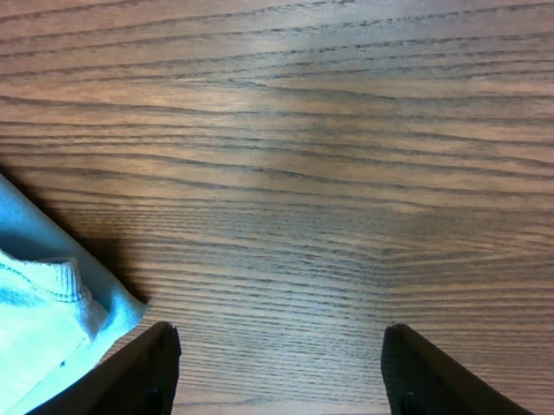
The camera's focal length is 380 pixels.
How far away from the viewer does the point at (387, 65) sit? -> about 14.6 cm
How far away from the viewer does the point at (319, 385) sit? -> about 19.5 cm
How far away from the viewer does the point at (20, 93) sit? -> about 16.7 cm
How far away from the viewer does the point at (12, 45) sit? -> about 16.1 cm
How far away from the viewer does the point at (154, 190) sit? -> about 17.3 cm
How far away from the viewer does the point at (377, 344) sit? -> about 18.4 cm
